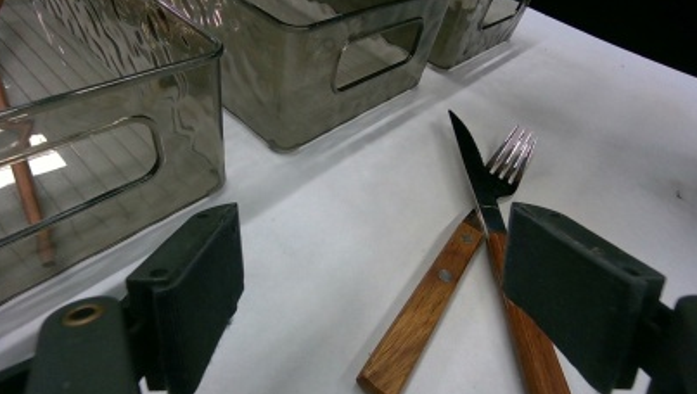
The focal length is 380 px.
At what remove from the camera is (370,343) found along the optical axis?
15.7 cm

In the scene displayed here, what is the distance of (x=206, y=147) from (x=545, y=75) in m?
0.342

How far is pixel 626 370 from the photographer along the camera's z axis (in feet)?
0.222

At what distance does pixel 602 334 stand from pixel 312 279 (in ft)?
0.399

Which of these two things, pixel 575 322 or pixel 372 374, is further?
pixel 372 374

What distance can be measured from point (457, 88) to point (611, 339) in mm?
280

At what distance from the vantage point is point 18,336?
5.23 inches

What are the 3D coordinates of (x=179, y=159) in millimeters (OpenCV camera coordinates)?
(-72, -16, 158)

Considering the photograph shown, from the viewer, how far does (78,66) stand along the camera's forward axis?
0.238 meters

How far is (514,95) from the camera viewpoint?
1.081 feet

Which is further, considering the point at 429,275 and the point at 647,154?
the point at 647,154

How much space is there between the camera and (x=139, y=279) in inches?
2.54

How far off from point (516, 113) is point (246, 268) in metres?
0.252

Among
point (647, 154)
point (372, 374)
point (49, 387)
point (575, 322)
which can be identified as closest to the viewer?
point (49, 387)

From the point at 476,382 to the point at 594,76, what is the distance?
0.368 meters

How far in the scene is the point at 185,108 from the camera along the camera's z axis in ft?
0.475

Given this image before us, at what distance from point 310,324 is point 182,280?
99 mm

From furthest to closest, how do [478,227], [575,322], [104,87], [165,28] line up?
1. [478,227]
2. [165,28]
3. [104,87]
4. [575,322]

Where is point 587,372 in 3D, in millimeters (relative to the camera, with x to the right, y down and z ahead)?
(47, 34, 73)

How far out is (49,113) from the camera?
10.7 cm

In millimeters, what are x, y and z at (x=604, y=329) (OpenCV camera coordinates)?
(47, 24, 69)

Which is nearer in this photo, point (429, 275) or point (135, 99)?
point (135, 99)

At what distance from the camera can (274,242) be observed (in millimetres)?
181
